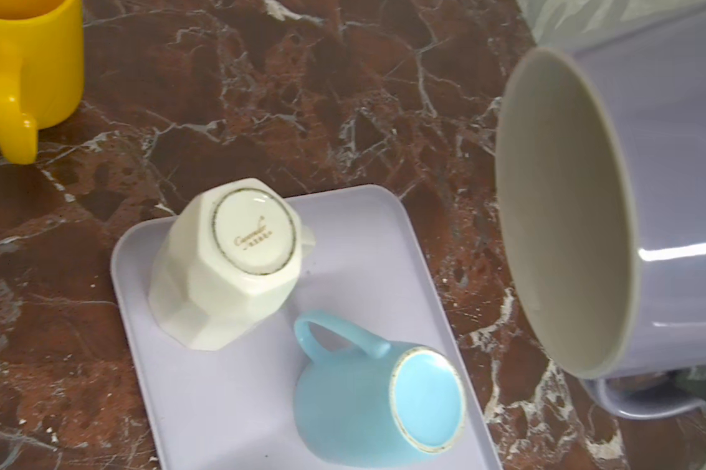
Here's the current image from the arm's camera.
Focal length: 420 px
Prompt: If I poke the grey mug at (696, 134) on its right side, will it slide toward the centre of the photo?
A. no B. yes
Response: B. yes

Prompt: Suppose the photo is turned upside down. Does the blue patterned mug at (381, 401) end up nearer the top than the grey mug at (696, 134)?
A. no B. yes
Response: B. yes

Prompt: Suppose wrapping paper unrolled sideways across the frame reached the blue patterned mug at (381, 401) first and the grey mug at (696, 134) second. Which edge, left or right, did it start at?
A. right B. left
Response: B. left

Prompt: Switching sharp focus from the blue patterned mug at (381, 401) to the grey mug at (696, 134), should the focus distance move nearer or farther?
A. farther B. nearer
Response: B. nearer

Prompt: If depth keying removed only the more distant of the grey mug at (696, 134) and the blue patterned mug at (381, 401), would the blue patterned mug at (381, 401) disappear from the picture?
A. yes B. no
Response: A. yes

